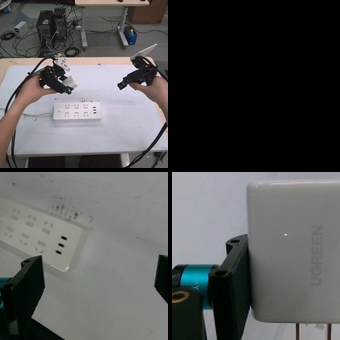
How far away from the viewer does the white charger located at [314, 251] sit (cm)? 8.5 cm
Camera-to-spot at pixel [274, 249] range (cm)? 8.8 cm
Which one is more in the foreground, the spot at pixel [174, 294] or the spot at pixel [319, 172]? the spot at pixel [174, 294]
Is the spot at pixel [314, 228] farther from the camera than the spot at pixel [197, 197], or is it the other way around? the spot at pixel [197, 197]
Tell me the distance from the viewpoint to the spot at pixel [248, 279]. Report lengths in cm. 9.4 cm
I'd like the distance from the camera to the spot at pixel [190, 239]. Report lengths in cm. 31.5 cm
Can you measure the white charger located at [314, 251] to the spot at pixel [314, 228] (cm)? 0.8 cm
